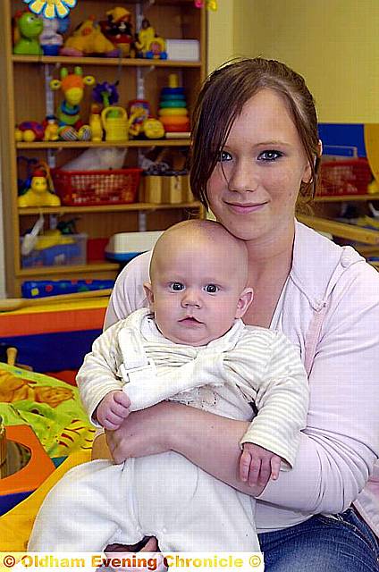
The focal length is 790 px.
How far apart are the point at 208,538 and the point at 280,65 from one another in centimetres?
68

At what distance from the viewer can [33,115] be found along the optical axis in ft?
12.7

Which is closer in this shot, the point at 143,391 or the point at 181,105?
the point at 143,391

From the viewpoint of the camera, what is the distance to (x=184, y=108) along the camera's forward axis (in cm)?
400

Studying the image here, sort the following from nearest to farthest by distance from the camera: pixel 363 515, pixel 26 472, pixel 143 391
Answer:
pixel 143 391
pixel 363 515
pixel 26 472

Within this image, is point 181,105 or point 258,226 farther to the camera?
point 181,105

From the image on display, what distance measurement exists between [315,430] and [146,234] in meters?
2.81

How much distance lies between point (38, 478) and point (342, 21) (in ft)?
9.05

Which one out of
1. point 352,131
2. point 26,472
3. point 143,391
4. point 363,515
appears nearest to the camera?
point 143,391

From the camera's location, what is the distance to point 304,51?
12.4ft

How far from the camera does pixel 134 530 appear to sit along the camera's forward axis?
100cm

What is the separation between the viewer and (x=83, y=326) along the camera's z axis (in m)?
3.08

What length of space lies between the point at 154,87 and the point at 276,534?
3.28 m

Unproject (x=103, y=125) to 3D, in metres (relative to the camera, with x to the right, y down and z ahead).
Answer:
(-0.41, -0.77, 3.78)

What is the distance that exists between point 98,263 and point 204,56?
1.16 meters

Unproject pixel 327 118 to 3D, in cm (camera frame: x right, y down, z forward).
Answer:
(64, -78, 369)

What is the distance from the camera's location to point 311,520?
1147 mm

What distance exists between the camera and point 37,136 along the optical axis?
367 centimetres

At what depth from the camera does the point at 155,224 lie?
422 cm

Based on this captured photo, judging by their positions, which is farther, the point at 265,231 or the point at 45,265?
the point at 45,265

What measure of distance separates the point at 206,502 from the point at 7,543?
1.23ft

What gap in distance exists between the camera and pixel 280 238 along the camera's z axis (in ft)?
3.92

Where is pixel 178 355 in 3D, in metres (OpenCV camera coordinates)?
(-0.01, 0.09, 1.05)
